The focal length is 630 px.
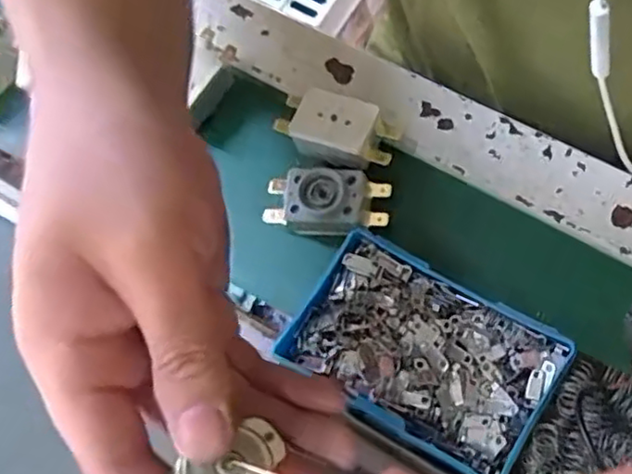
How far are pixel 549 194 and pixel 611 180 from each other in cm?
3.0

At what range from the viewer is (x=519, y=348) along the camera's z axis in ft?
0.838

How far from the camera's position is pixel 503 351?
10.14 inches

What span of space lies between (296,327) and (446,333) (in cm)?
6.7

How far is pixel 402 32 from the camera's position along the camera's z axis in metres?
0.416

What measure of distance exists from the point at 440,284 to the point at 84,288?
14.4cm

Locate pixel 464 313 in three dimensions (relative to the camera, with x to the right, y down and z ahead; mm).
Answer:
(66, 34, 270)

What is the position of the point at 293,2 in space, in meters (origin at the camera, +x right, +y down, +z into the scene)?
(-0.010, -0.217, 0.673)

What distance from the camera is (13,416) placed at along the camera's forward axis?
30.2 cm

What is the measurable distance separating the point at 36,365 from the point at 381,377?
135 millimetres

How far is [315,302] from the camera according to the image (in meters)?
0.289

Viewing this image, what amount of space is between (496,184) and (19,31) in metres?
0.190

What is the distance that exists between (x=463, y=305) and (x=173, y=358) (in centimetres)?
13.5

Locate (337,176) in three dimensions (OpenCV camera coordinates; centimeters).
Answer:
(1.4, -2.7, 31.4)

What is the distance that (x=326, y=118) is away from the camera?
0.323 metres

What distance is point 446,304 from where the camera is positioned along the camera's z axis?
0.274m

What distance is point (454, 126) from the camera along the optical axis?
12.71 inches

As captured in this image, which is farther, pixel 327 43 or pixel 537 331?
pixel 327 43

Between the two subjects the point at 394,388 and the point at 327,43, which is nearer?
the point at 394,388

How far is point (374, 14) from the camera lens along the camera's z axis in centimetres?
67.8
